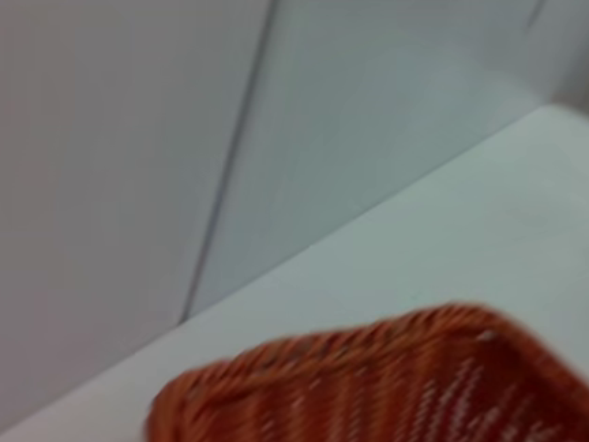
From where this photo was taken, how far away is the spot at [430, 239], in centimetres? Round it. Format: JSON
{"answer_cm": 67}

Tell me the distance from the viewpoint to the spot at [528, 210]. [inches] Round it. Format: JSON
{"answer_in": 30}

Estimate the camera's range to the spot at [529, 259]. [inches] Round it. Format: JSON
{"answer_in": 27}

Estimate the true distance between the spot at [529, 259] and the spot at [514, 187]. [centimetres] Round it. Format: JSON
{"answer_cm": 13}

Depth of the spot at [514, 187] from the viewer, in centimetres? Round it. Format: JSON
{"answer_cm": 80}

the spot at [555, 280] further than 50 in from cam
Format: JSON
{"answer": false}

